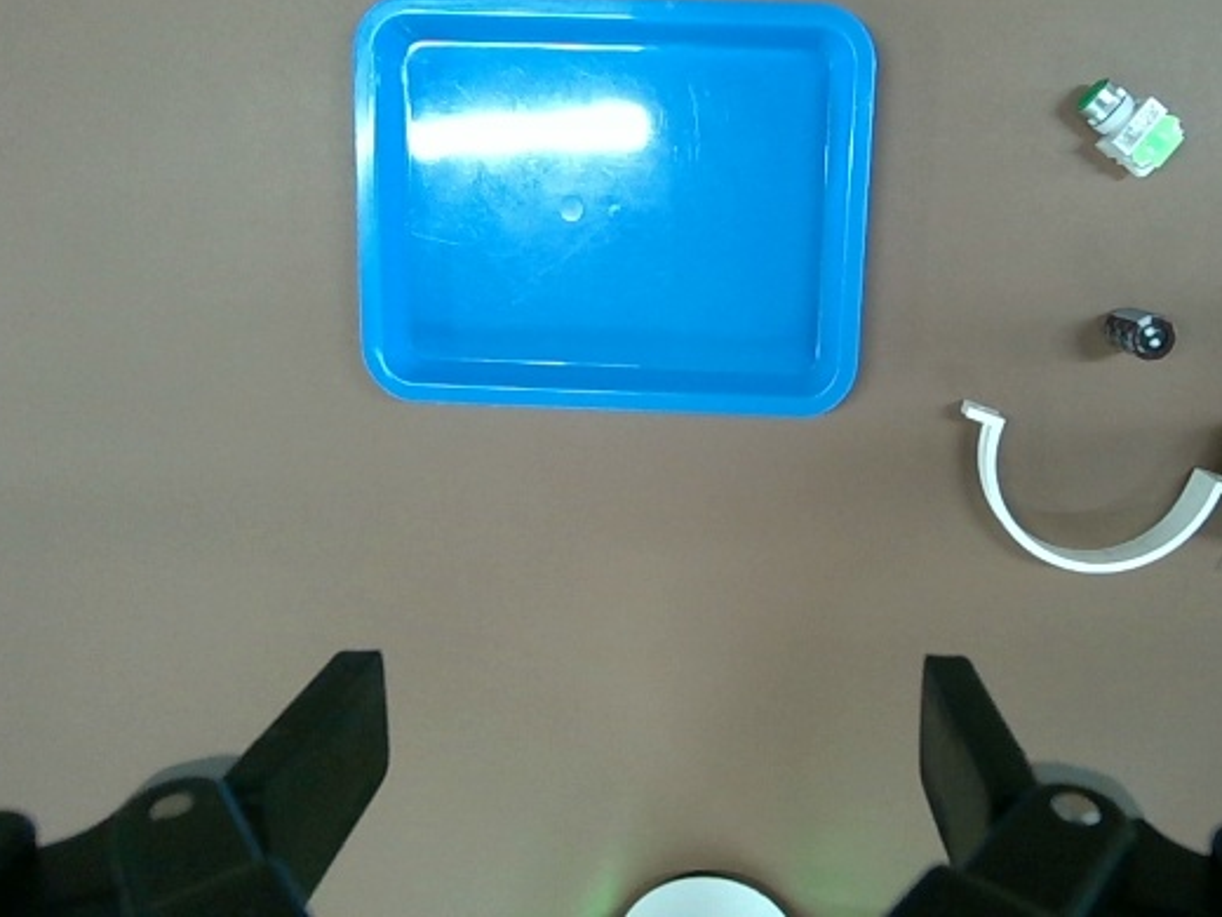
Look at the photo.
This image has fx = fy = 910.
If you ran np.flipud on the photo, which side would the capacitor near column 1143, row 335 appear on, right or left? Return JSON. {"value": "right"}
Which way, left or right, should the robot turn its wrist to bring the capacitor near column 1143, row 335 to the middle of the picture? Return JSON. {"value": "right"}
